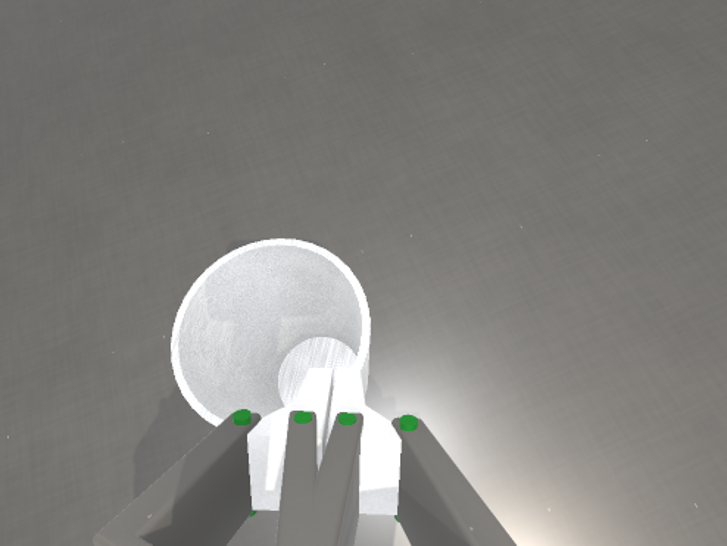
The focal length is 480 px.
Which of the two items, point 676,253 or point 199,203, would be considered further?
point 199,203

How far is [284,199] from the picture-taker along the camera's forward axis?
0.328m

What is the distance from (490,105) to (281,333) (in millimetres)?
219

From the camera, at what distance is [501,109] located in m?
0.338

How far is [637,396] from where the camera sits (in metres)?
0.253

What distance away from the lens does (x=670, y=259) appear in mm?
280

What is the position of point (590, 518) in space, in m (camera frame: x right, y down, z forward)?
(0.111, 0.120, 0.234)

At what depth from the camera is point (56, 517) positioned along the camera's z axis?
263 mm

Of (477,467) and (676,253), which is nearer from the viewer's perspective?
(477,467)

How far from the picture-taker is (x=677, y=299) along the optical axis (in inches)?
10.66

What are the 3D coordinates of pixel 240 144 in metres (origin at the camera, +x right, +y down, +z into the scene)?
(-0.091, -0.095, 0.352)

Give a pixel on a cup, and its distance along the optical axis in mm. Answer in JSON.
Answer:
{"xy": [267, 327], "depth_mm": 248}

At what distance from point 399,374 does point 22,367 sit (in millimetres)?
239

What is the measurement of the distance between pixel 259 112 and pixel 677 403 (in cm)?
32.9

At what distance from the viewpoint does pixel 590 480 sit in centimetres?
24.0

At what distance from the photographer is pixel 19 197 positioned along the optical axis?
0.356 metres

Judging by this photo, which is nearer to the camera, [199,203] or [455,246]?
[455,246]

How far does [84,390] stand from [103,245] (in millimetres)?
101
